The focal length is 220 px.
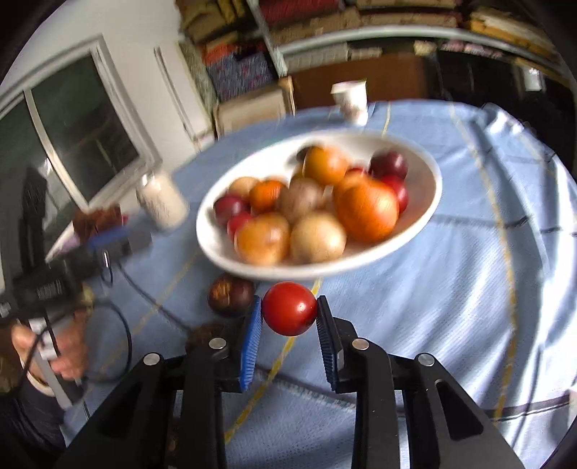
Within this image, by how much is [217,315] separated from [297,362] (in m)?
0.084

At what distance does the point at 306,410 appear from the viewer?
107 mm

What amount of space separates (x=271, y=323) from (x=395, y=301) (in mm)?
88

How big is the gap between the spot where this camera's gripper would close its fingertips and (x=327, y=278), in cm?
5.2

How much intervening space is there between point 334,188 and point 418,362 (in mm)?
151

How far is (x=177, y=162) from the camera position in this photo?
52.33 inches

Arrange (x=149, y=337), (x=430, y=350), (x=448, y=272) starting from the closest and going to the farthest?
1. (x=430, y=350)
2. (x=448, y=272)
3. (x=149, y=337)

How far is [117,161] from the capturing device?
1024 millimetres

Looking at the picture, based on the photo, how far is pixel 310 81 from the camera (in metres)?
1.043

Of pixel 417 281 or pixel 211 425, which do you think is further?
pixel 417 281

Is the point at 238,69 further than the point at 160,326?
Yes

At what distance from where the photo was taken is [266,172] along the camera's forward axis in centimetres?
30.6

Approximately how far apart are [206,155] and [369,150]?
481 millimetres

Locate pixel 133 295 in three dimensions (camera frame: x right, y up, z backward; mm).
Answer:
(-209, -66, -240)

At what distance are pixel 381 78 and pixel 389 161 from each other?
1.112 m

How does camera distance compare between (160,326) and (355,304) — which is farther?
(160,326)

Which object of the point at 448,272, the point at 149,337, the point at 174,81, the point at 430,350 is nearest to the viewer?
the point at 430,350

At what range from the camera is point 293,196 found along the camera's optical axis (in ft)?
0.583

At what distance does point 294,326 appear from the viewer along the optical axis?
0.108 metres

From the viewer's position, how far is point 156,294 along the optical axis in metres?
0.225

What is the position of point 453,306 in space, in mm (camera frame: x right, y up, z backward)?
(113, -41, -118)

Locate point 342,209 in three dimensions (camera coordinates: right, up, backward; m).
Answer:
(0.037, 0.026, -0.155)

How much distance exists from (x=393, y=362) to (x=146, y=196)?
13.38 inches

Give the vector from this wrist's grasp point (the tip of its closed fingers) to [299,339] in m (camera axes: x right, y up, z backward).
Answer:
(0.005, -0.028, -0.015)

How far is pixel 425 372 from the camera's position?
57mm

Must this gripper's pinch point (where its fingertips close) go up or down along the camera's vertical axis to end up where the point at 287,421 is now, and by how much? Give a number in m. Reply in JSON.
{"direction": "down", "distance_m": 0.069}

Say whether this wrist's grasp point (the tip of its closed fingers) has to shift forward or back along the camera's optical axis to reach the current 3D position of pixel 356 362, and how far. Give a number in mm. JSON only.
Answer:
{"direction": "back", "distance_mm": 57}
